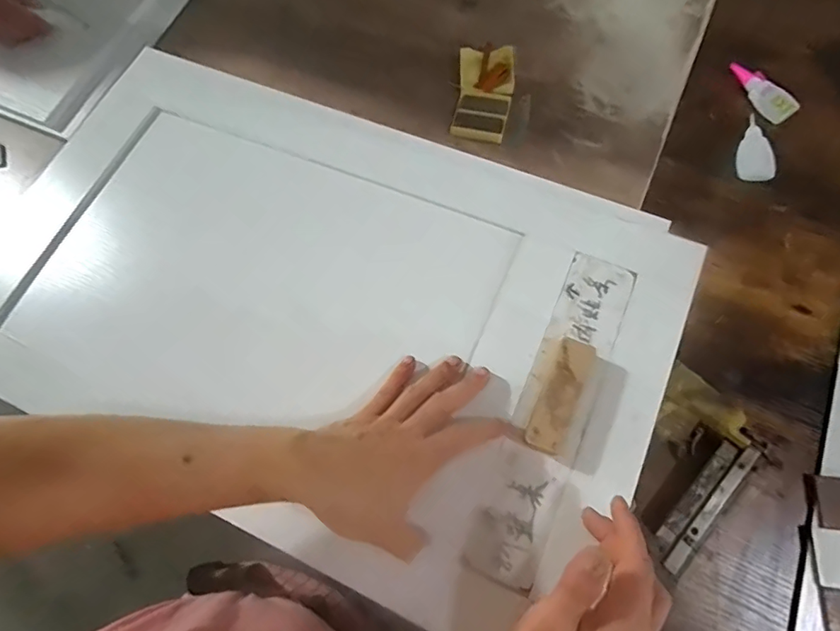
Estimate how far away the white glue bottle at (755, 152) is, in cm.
62.2
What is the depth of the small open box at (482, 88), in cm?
68.1
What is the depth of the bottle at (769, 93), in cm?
64.4
